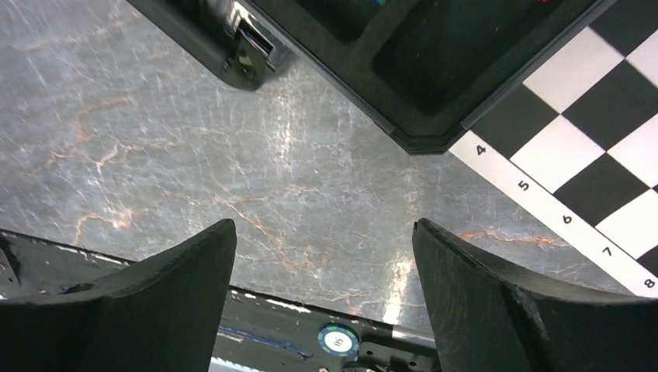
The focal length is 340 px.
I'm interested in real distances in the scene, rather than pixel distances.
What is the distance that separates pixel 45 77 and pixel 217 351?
317 millimetres

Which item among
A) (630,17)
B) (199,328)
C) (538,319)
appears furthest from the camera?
(630,17)

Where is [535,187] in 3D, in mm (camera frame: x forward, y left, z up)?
(214, -133, 0)

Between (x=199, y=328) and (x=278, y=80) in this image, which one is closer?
(x=199, y=328)

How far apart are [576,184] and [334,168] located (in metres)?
0.15

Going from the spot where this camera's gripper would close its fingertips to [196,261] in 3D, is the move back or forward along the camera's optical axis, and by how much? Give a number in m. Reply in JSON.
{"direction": "back", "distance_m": 0.046}

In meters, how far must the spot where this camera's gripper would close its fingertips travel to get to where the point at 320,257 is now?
0.14

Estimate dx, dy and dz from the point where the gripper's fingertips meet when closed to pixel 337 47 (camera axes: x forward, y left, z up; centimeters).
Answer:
(0.5, -0.6, 8.1)

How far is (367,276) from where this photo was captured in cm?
28.3

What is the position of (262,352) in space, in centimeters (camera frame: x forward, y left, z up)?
(36.2, 7.0, -17.9)

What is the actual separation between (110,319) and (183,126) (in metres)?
0.22

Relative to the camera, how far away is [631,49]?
0.17 metres

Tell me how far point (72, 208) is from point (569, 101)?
0.42 metres

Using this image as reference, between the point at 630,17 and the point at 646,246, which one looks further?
the point at 646,246

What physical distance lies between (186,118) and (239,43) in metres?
0.10

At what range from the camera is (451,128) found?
0.16 m

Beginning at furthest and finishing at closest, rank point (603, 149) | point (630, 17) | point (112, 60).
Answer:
point (112, 60) > point (603, 149) > point (630, 17)

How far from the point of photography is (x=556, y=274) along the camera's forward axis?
24.1 centimetres

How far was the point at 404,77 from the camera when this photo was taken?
0.557 ft

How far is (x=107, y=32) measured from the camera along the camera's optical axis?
9.27 inches

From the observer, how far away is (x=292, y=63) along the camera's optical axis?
21.6 centimetres

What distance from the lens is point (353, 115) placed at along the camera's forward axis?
0.730 ft

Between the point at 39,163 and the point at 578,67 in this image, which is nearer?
the point at 578,67

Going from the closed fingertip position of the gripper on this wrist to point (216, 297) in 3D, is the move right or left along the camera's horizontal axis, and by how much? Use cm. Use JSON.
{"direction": "left", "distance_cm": 3.9}

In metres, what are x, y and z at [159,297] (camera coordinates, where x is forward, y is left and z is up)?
(0.081, 0.041, -0.027)

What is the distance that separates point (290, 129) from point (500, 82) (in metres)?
0.14

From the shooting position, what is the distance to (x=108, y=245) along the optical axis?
0.34m
